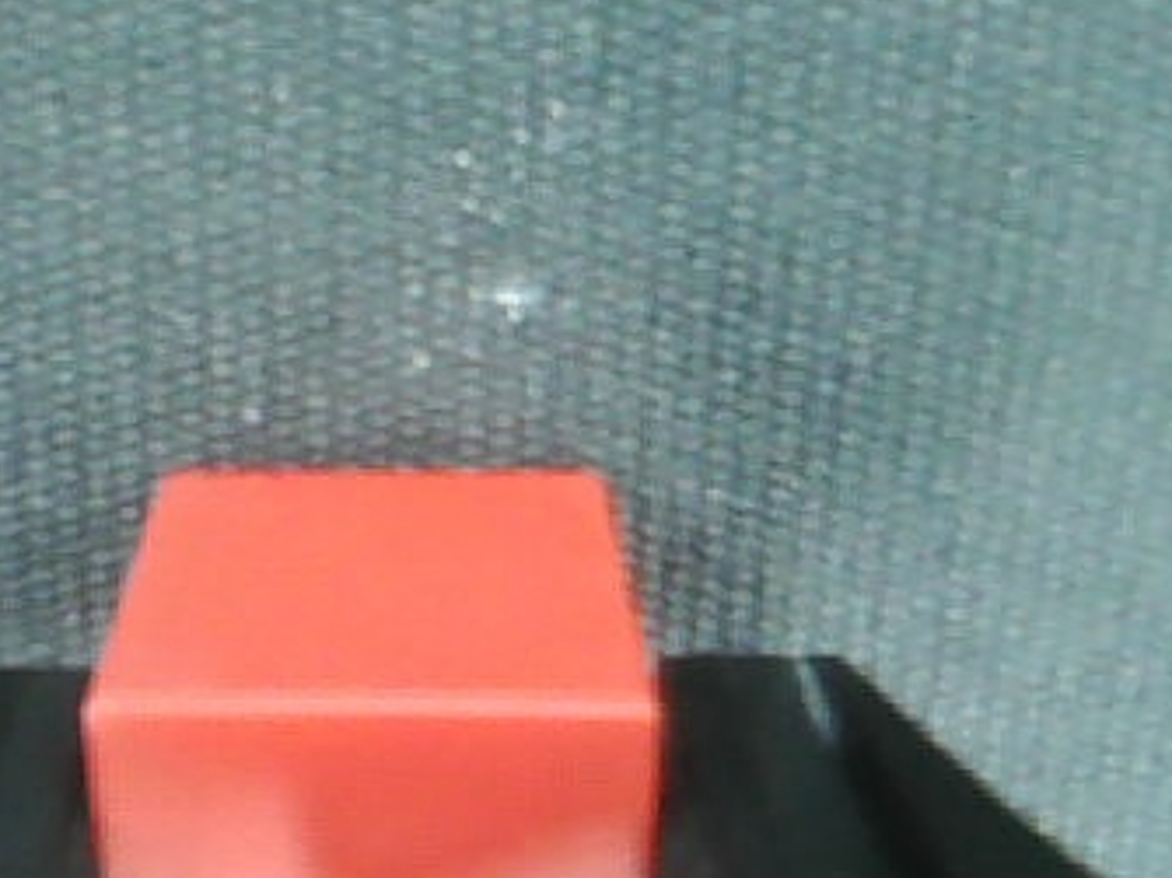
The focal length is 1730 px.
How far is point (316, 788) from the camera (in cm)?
10.3
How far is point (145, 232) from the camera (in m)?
0.123
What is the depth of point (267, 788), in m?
0.103
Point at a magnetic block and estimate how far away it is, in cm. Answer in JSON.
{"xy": [376, 701], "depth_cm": 10.2}
